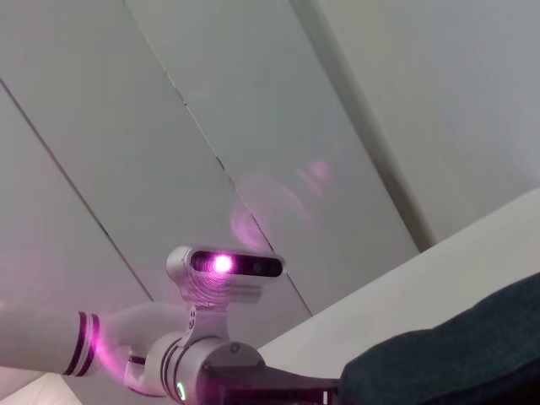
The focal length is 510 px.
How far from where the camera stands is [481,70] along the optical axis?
72.2 centimetres

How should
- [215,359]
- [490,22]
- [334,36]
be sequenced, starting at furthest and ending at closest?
[334,36] > [490,22] > [215,359]

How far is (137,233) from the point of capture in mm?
1331

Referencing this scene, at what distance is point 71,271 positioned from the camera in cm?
134.1

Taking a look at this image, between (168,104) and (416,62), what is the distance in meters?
0.630

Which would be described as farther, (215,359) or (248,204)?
(248,204)

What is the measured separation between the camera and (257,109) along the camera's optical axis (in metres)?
1.270

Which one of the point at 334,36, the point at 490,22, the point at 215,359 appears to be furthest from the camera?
the point at 334,36

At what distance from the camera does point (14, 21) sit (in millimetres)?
1197

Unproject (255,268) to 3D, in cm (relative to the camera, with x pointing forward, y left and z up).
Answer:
(35.5, 1.4, -4.5)

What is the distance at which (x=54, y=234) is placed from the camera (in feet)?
4.307

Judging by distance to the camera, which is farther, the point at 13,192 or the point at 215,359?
the point at 13,192

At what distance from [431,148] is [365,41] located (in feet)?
0.838

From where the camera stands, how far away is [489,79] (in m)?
0.716

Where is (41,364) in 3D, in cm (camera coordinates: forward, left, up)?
(37.9, 17.2, -11.7)

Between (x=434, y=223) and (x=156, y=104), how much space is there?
0.740 meters

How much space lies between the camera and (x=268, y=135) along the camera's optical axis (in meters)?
1.286

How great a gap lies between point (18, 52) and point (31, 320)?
103.3 cm

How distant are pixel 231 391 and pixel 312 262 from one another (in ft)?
3.661

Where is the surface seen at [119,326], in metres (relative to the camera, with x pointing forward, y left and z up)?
(0.408, 0.124, -0.097)

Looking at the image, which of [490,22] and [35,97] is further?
[35,97]

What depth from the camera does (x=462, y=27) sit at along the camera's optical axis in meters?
0.706

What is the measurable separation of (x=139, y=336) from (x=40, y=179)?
1.004 metres
